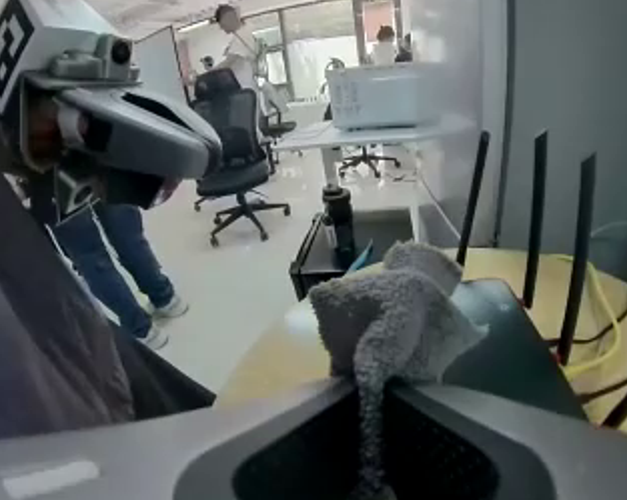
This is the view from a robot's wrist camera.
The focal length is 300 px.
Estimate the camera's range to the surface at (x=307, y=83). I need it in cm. 426.2 centimetres
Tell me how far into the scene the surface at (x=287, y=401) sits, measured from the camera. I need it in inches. 3.6 inches
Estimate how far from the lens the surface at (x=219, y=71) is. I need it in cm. 204.4 centimetres
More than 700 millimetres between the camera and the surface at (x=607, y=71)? no
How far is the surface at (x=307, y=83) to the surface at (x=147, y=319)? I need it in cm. 404.3 centimetres
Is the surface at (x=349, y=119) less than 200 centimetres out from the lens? yes
